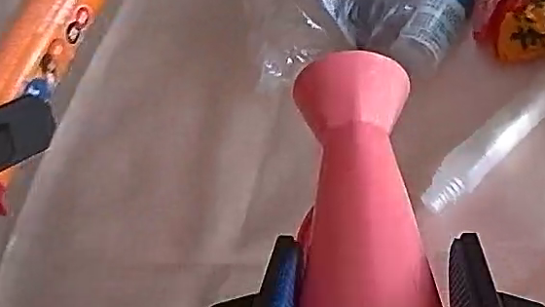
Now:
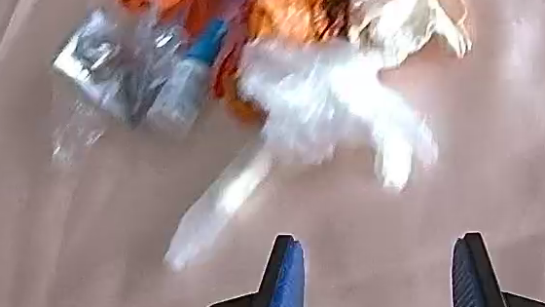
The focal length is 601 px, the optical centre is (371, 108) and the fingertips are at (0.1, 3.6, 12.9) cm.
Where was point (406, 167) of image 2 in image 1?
out of view
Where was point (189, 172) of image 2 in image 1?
[433, 111]
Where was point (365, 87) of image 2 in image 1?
out of view
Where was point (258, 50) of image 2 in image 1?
out of view
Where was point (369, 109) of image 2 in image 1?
out of view
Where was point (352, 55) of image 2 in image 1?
out of view
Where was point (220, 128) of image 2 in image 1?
[468, 68]
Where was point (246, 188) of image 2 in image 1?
[519, 134]
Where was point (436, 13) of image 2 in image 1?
out of view
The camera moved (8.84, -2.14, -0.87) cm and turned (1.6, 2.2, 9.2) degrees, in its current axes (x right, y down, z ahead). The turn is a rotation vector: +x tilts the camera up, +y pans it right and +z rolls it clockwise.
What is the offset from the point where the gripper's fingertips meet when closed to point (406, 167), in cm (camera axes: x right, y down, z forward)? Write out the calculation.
Match in image 1: out of view, so can't triangulate
Estimated depth ~ 19.8 cm
Right of the camera = (x - centre x) * depth / focal length = (406 - 371) * 19.8 / 601 = 1.2 cm
Down from the camera = (y - centre y) * depth / focal length = (167 - 108) * 19.8 / 601 = 1.9 cm
From the fingertips = (right, down, depth) - fingertips = (1.2, 1.9, 19.8) - (0.1, 3.6, 12.9) = (1.1, -1.7, 6.9) cm
Between the fingers? no
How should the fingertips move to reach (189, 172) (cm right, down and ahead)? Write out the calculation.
Match in image 1: (433, 111)
Lens distortion: small
With the camera's turn undone = (433, 111) rotated by (-1.6, -2.2, -9.2) degrees = (411, 120)
Shift in x = 411 - 189 = 222 px
Pixels from centre = 411 - 371 = 40 px
Depth = (focal length * move right - pixels from centre * move ahead) / shift = (601 * 8.84 - 40 * (-0.87)) / 222 = (5312.84 - (-34.8)) / 222 = 5347.64 / 222 = 24.1 cm
Right of the camera ~ -7.6 cm
Down from the camera ~ 2.7 cm
From the fingertips = (right, down, depth) - fingertips = (-7.6, 2.7, 24.1) - (0.1, 3.6, 12.9) = (-7.7, -0.9, 11.2) cm
Between the fingers? no
